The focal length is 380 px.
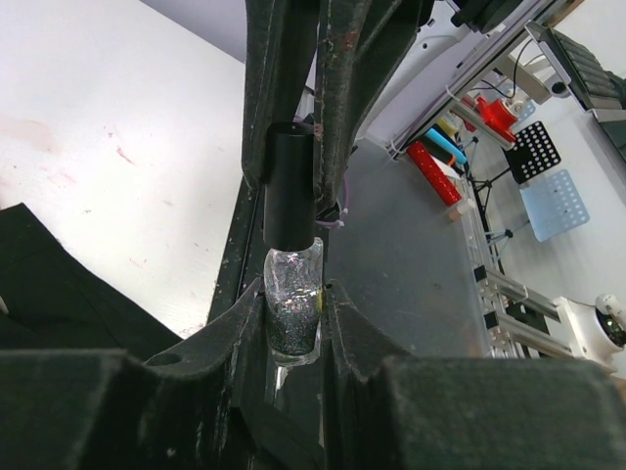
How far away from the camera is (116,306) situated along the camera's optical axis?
354 mm

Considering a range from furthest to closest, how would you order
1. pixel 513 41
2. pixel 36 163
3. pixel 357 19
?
1. pixel 513 41
2. pixel 36 163
3. pixel 357 19

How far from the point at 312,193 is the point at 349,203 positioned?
595mm

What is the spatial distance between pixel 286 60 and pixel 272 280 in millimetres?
61

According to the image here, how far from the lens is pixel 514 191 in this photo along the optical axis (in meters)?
2.687

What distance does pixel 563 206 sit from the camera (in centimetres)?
220.9

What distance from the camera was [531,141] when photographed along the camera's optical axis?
100.59 inches

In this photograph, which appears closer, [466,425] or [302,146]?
[466,425]

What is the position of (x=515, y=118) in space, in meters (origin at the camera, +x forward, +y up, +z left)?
(1.363, 0.433, -0.719)

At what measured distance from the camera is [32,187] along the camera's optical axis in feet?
1.324

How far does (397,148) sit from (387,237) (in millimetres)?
267

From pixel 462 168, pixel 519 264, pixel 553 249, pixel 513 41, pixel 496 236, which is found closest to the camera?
pixel 513 41

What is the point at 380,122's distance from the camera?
0.846 m

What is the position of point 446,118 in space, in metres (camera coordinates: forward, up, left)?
(1.109, 0.351, -0.381)

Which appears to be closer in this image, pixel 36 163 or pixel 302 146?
pixel 302 146

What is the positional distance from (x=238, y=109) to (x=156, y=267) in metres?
0.346

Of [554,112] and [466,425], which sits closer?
[466,425]

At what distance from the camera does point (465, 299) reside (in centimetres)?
76.1

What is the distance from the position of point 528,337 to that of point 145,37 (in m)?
0.915

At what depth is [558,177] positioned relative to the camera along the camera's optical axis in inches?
90.64

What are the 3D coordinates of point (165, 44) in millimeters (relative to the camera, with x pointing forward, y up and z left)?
(640, 329, 253)

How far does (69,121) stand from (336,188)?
19.12 inches

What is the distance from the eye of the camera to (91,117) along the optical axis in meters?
0.488
